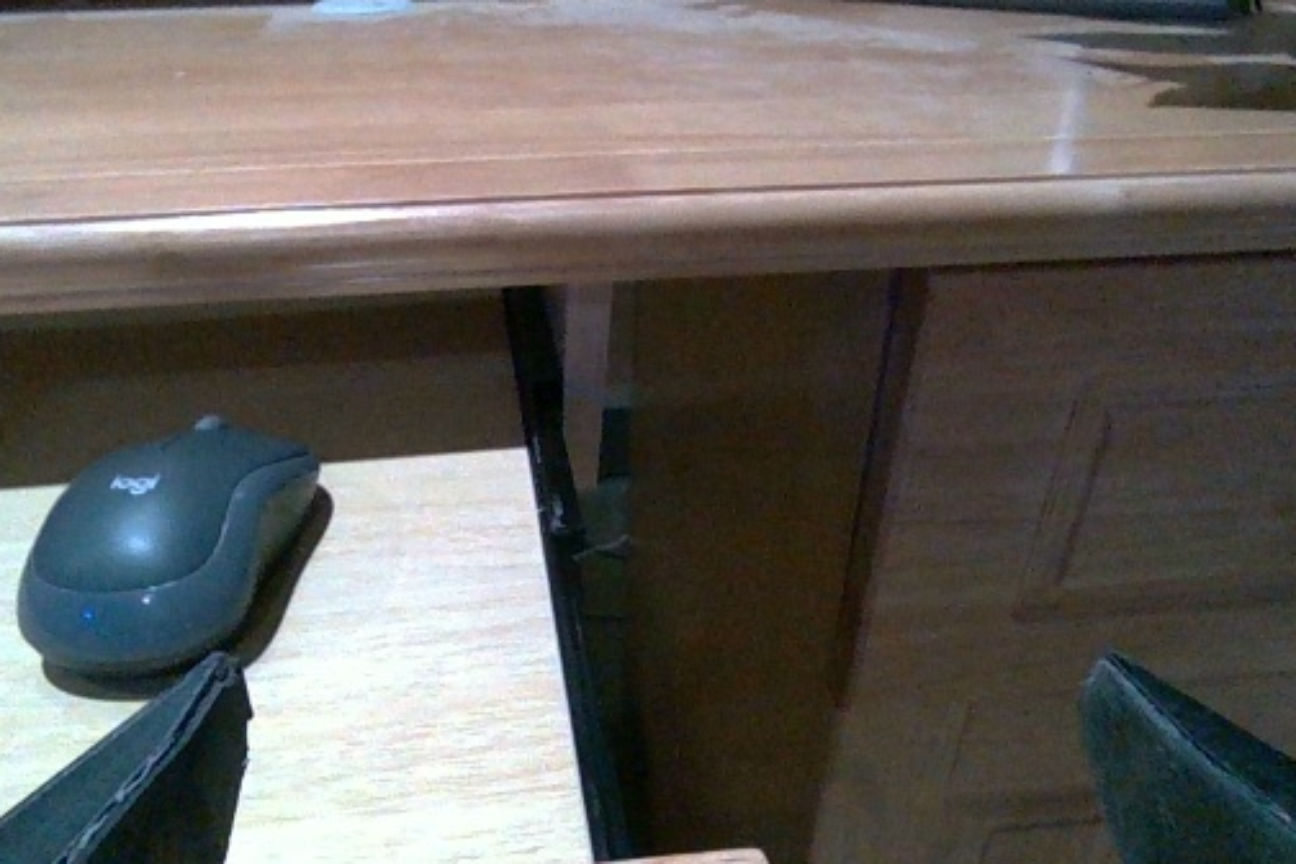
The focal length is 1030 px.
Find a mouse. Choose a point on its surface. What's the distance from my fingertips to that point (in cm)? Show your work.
Where the fingertips would meet: at (651, 695), depth ~ 10.0 cm
Mouse: at (150, 556), depth ~ 22.5 cm
Forward = object depth - fingertip depth = 22.5 - 10.0 = 12.5 cm
Right of the fingertips ~ -10.0 cm
Down from the fingertips ~ -0.2 cm
Distance = sqrt(forward**2 + right**2 + down**2) = sqrt(12.5**2 + (-10.0)**2 + (-0.2)**2) = 16.0 cm
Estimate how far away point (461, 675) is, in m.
0.23
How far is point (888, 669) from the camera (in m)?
0.42
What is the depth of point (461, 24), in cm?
60.8
